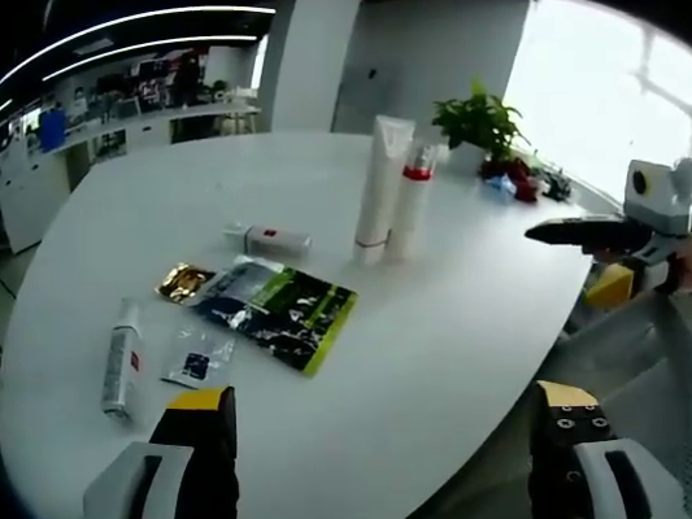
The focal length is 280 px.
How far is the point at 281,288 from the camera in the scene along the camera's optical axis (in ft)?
0.963

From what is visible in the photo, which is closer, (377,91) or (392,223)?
(392,223)

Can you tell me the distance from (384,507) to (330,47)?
3107mm

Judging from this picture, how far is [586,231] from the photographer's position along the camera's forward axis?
203mm

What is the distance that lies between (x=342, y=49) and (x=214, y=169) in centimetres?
256.9

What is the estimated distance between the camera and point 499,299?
336 mm

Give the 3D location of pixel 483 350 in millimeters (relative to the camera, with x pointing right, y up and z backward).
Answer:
(147, -98, -258)

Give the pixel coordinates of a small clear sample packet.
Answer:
(197,363)

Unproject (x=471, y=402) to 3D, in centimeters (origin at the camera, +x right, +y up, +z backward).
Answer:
(11.1, -12.9, -20.4)

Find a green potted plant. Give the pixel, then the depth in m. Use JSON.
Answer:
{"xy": [479, 118], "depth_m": 0.842}

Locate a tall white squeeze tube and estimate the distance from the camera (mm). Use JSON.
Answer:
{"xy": [382, 188], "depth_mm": 295}

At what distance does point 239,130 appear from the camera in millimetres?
2876

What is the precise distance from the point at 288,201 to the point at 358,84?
3.221 m

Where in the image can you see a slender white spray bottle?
(121, 360)

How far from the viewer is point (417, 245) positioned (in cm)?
42.2

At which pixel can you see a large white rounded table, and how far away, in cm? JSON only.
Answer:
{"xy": [452, 341], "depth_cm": 26.5}

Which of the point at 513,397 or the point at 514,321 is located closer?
the point at 513,397

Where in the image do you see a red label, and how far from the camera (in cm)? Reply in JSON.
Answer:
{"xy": [268, 241], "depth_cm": 33.0}

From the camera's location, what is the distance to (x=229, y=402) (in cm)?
9.2

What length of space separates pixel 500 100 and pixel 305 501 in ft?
4.147

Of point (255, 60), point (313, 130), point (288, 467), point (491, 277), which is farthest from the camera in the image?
point (255, 60)

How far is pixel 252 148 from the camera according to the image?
0.797 meters

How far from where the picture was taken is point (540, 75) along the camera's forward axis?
57.63 inches
